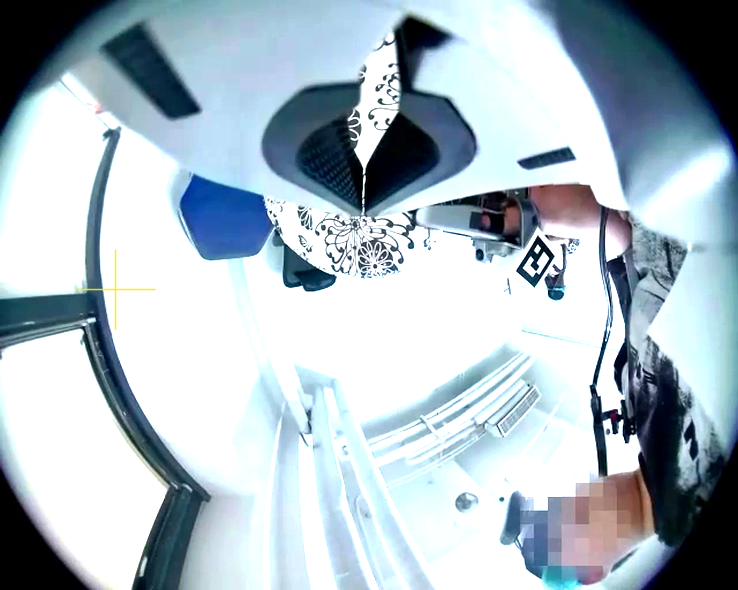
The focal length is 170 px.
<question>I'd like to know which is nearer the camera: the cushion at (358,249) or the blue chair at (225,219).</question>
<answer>The cushion.</answer>
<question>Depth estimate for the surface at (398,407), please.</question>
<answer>1.90m.</answer>
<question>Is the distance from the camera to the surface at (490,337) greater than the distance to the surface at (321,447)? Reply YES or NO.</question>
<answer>YES.</answer>
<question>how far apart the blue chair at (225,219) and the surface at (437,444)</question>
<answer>2.57m.</answer>
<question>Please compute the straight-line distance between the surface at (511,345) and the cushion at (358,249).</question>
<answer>3.45m.</answer>
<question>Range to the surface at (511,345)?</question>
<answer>2.43m.</answer>
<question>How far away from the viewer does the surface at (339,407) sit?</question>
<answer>1.26m.</answer>
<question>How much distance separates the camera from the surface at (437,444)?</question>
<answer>1.51m.</answer>
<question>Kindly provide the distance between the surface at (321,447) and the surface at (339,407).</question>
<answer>0.42m.</answer>
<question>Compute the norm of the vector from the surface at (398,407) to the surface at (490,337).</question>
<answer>1.77m.</answer>
